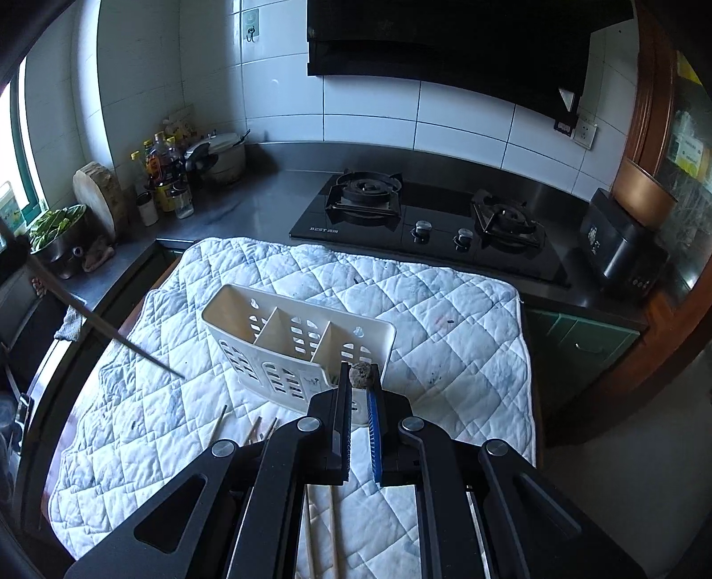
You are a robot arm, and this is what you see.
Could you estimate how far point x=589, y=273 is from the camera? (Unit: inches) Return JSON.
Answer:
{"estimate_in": 23.5}
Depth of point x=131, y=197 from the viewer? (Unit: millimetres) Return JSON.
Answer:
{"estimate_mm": 663}
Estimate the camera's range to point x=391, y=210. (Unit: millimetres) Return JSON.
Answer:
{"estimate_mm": 704}
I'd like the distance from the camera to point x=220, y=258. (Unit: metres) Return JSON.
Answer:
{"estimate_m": 0.541}
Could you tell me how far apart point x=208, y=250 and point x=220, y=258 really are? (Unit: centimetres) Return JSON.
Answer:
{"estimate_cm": 5.9}
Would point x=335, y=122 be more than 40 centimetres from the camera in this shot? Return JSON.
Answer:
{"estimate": true}
